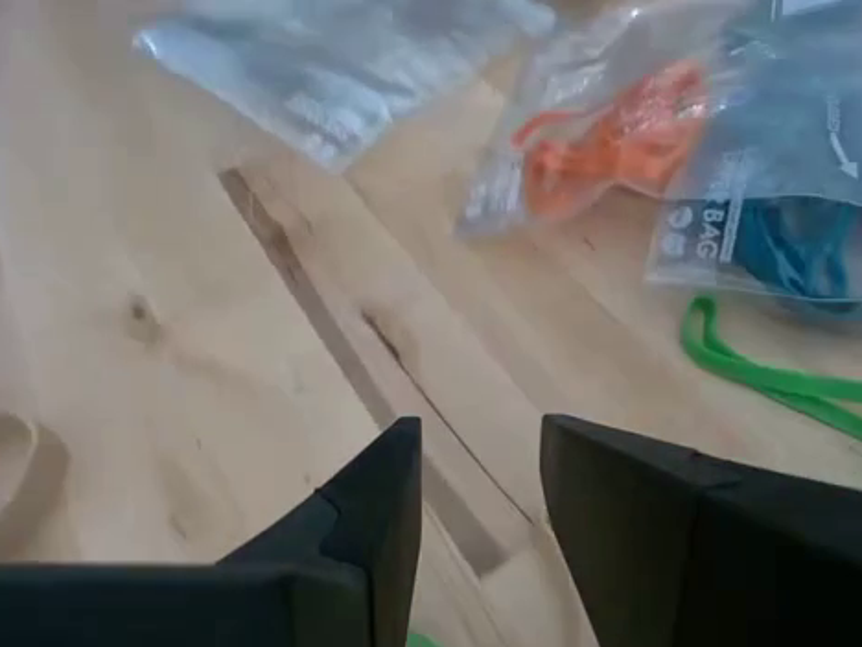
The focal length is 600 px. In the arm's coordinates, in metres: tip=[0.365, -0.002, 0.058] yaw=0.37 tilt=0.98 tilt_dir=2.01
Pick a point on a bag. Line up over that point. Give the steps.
Bag: at (689, 98)
Going straight down, the gripper lands at: (487, 541)
Error right in the picture ≈ 0.087 m
Error up in the picture ≈ 0.159 m
Picture right, in the arm's axes = (cos(yaw), sin(yaw)) = (cos(0.37), sin(0.37)) = (0.932, 0.362)
Picture up, in the arm's axes = (-sin(yaw), cos(yaw)) = (-0.362, 0.932)
Move = error right × picture right + error up × picture up = 0.087 × (0.932, 0.362) + 0.159 × (-0.362, 0.932) = (0.024, 0.180) m
Goal = tip + move = (0.365, -0.002) + (0.024, 0.180) = (0.389, 0.178) m
Distance to move = √(0.024² + 0.180²) = 0.182 m
Lined up already (within 0.02 m)? 0.182 ≥ 0.02, so no
